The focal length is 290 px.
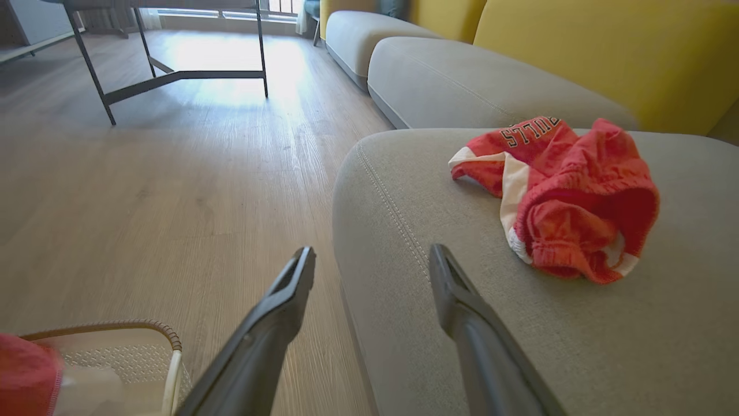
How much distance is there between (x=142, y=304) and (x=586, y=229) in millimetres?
728

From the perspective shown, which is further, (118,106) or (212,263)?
(118,106)

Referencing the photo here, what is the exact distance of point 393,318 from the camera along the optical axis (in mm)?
279

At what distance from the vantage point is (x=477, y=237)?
0.253 meters

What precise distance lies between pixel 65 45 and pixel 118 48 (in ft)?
1.436

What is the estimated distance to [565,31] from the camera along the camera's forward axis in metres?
1.047

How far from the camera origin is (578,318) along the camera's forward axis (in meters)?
0.195

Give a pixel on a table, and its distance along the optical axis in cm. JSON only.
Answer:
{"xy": [174, 74], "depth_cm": 130.7}

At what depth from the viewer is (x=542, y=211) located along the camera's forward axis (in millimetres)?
208

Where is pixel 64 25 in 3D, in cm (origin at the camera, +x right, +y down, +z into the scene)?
(-177.8, -105.5, 155.2)

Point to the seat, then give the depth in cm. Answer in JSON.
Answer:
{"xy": [416, 230], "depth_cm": 28.0}

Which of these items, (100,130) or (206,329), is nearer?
(206,329)

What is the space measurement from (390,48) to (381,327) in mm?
1279

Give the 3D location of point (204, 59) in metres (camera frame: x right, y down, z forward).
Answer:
(-1.138, -1.010, 1.942)

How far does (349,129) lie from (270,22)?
243.8cm

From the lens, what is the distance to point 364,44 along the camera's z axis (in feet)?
5.142

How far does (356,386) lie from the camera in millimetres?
479

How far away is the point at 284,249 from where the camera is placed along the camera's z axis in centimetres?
70.5

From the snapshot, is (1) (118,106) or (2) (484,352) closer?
(2) (484,352)
